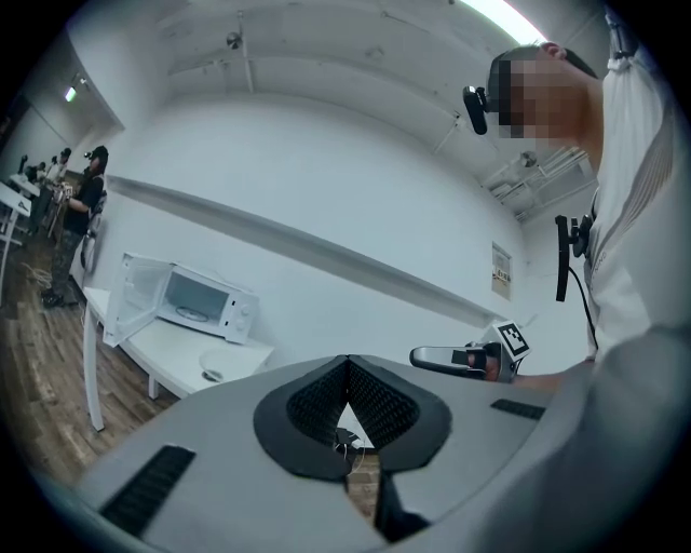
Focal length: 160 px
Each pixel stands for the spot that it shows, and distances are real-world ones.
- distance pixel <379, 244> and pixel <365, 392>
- 1060 mm
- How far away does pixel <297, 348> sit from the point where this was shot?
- 994 mm
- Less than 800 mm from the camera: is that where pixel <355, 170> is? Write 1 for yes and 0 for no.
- 0
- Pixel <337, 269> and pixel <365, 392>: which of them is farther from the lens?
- Pixel <337, 269>
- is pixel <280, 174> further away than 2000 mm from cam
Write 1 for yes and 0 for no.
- 0
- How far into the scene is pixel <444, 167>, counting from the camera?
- 1437 mm
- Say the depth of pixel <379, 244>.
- 1082 mm
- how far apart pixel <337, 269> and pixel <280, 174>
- 819 mm
